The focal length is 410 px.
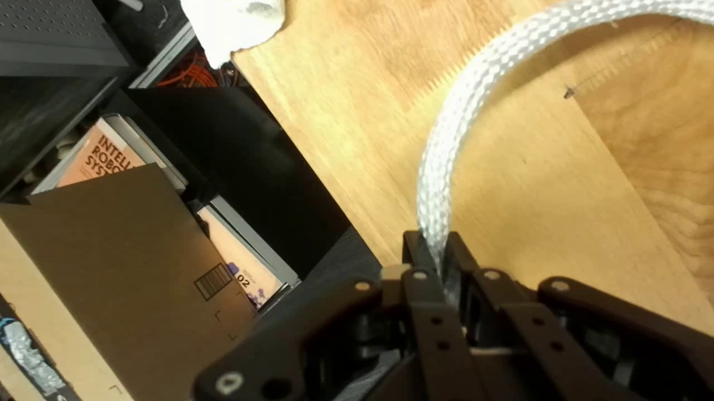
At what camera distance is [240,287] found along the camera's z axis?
727 millimetres

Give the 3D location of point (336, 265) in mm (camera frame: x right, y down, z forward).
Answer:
(-70, 199, 1304)

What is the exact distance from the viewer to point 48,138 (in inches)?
47.18

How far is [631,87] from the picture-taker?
208 mm

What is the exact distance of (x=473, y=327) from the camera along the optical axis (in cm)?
12.7

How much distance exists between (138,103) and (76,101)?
1.644ft

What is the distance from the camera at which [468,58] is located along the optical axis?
0.225m

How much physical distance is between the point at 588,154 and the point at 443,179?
115 mm

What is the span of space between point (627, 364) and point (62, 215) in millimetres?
610

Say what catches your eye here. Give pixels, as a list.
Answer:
- white rope (442,140)

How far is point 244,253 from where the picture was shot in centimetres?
71.6

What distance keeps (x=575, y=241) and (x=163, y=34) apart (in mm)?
1302

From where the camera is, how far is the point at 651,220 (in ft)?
0.730

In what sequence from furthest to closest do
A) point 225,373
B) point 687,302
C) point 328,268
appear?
point 328,268, point 687,302, point 225,373

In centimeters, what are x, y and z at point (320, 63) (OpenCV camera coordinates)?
(-2.3, -8.5, 24.8)

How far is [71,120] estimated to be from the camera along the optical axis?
1.175m

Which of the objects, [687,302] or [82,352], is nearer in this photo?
[687,302]

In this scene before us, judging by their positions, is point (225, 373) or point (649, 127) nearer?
point (225, 373)
